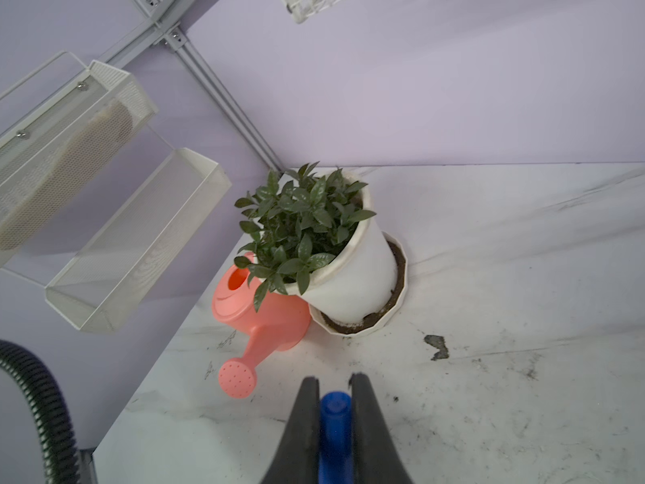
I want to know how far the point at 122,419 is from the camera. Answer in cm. The point at 122,419 sits about 55.1 cm away.
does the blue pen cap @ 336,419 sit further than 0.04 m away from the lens Yes.
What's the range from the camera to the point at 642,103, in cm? Estimated at 25.8 cm.
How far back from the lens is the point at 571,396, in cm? That's 23.2 cm.
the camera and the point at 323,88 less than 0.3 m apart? No.
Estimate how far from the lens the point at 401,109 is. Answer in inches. About 16.4 in.
